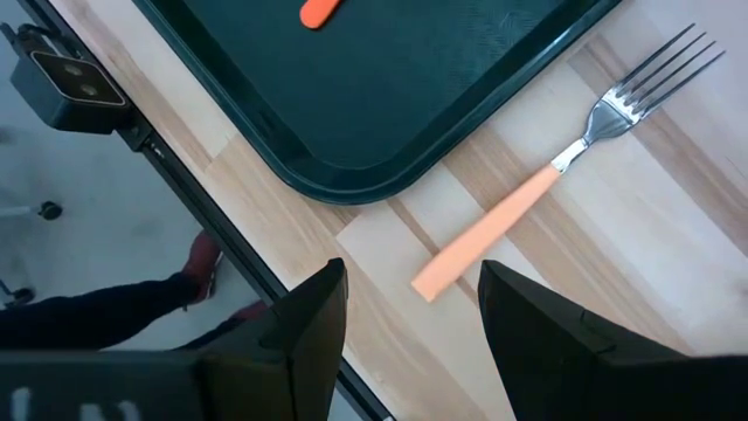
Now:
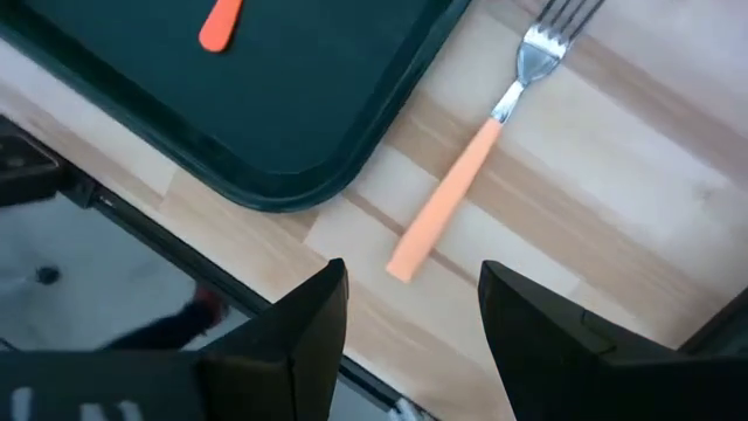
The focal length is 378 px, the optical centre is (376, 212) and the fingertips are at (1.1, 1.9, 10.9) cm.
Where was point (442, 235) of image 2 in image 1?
[473, 264]
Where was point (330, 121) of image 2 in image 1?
[394, 128]
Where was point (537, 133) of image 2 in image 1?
[591, 190]
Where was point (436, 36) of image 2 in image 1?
[523, 75]
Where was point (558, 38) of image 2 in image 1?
[634, 105]
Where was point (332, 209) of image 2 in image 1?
[373, 213]
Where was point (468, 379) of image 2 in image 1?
[460, 413]
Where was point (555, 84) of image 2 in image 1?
[620, 148]
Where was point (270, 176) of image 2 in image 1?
[321, 164]
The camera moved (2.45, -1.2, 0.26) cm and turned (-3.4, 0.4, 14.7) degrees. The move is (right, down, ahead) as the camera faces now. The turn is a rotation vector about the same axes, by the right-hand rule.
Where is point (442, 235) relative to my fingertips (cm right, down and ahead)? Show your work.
Match in image 1: (473, 264)
Lens distortion: small
Without the rotation = (473, 264) rotated by (3.4, -0.4, -14.7) degrees = (477, 216)
Disparity in x = 477 - 442 = 35 px
Pixels from centre = 477 - 376 = 101 px
Depth = (focal length * move right - pixels from centre * move ahead) / disparity = (378 * 2.45 - 101 * 0.26) / 35 = (926.1 - 26.26) / 35 = 899.84 / 35 = 25.7 cm
Right of the camera = (x - centre x) * depth / focal length = (442 - 376) * 25.7 / 378 = 4.5 cm
Down from the camera = (y - centre y) * depth / focal length = (235 - 212) * 25.7 / 378 = 1.6 cm
From the fingertips = (right, down, depth) - fingertips = (4.5, 1.6, 25.7) - (1.1, 1.9, 10.9) = (3.4, -0.3, 14.8) cm
Would closing now pinch that exact spot? no
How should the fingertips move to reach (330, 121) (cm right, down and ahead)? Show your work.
Match in image 1: (394, 128)
Lens distortion: small
Without the rotation = (394, 128) rotated by (3.4, -0.4, -14.7) degrees = (367, 103)
Disparity in x = 367 - 330 = 37 px
Pixels from centre = 367 - 376 = -9 px
Depth = (focal length * move right - pixels from centre * move ahead) / disparity = (378 * 2.45 - (-9) * 0.26) / 37 = (926.1 - (-2.34)) / 37 = 928.44 / 37 = 25.1 cm
Right of the camera = (x - centre x) * depth / focal length = (330 - 376) * 25.1 / 378 = -3.1 cm
Down from the camera = (y - centre y) * depth / focal length = (121 - 212) * 25.1 / 378 = -6.0 cm
From the fingertips = (right, down, depth) - fingertips = (-3.1, -6.0, 25.1) - (1.1, 1.9, 10.9) = (-4.2, -7.9, 14.2) cm
Would closing now pinch that exact spot? no
